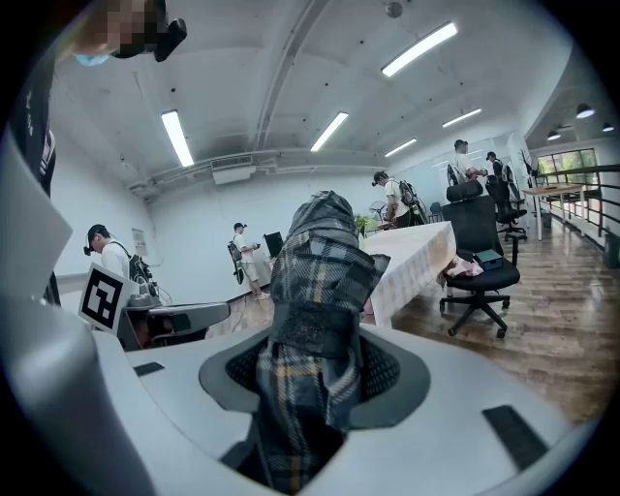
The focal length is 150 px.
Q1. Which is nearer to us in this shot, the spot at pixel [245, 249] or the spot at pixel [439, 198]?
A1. the spot at pixel [245, 249]

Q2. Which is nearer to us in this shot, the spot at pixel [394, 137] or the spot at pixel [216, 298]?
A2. the spot at pixel [216, 298]

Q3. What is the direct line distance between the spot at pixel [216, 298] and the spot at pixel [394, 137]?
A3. approx. 890 cm

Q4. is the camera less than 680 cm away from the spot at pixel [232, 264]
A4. yep

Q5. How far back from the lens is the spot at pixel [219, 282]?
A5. approx. 336 cm

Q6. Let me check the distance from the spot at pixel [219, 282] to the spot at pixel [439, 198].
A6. approx. 833 cm

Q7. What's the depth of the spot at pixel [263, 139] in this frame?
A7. approx. 310 cm

